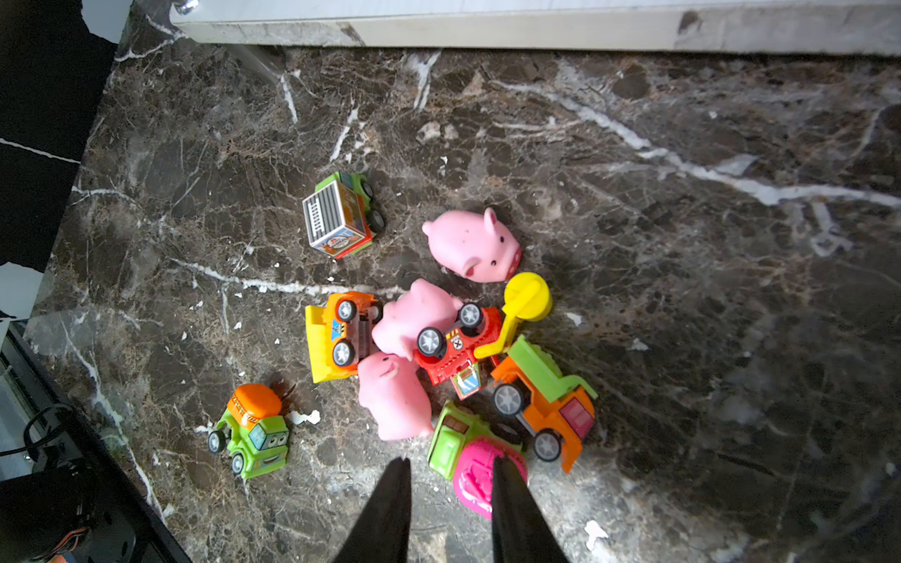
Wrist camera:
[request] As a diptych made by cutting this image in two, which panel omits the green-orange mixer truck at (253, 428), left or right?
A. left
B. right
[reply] B. right
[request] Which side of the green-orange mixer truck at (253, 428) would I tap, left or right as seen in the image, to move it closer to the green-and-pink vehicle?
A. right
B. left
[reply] B. left
